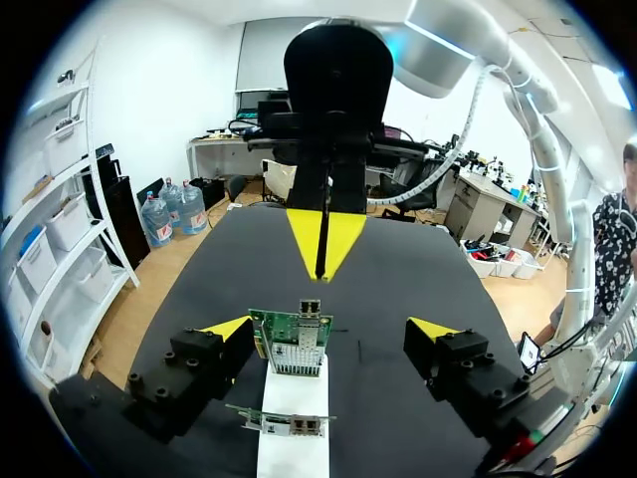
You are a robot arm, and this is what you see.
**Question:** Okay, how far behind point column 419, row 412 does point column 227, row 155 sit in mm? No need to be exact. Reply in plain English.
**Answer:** Subtracting the depth of point column 419, row 412 from that of point column 227, row 155 gives 2577 mm.

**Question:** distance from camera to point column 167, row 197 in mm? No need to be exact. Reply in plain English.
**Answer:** Measured from the camera, point column 167, row 197 is 1482 mm away.

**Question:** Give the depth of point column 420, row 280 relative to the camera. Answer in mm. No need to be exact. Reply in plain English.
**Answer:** Relative to the camera, point column 420, row 280 sits at a depth of 412 mm.

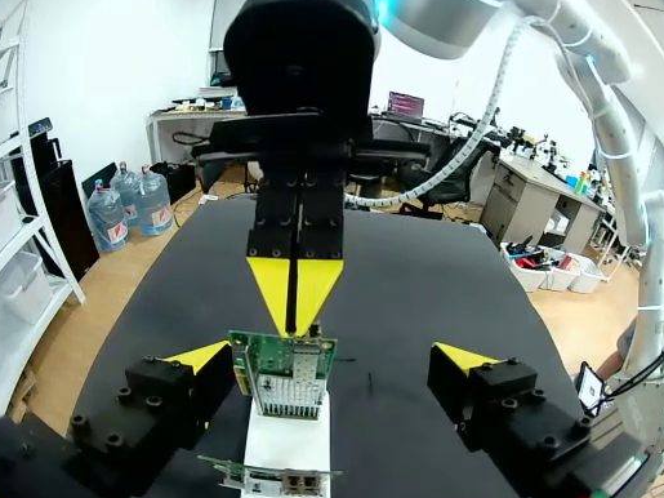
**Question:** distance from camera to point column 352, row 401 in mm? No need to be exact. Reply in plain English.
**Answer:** Measured from the camera, point column 352, row 401 is 259 mm away.

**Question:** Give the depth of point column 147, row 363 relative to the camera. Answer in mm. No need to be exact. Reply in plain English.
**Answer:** Relative to the camera, point column 147, row 363 sits at a depth of 65 mm.

